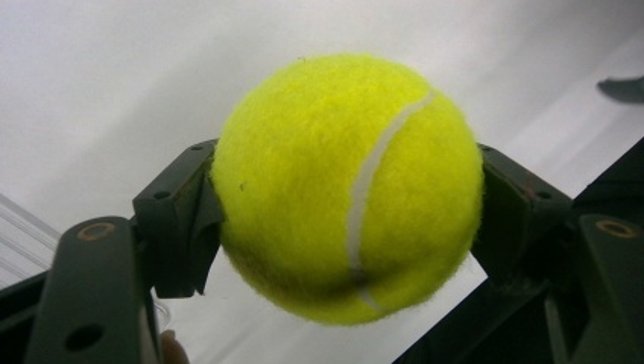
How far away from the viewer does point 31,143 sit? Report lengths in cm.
~14.4 centimetres
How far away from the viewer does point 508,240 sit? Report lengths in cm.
~8.0 centimetres
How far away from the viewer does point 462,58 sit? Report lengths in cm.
~17.2 centimetres
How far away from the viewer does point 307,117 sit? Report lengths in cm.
~6.9 centimetres
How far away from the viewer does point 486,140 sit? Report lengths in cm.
~18.7 centimetres
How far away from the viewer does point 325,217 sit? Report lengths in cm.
~6.7 centimetres
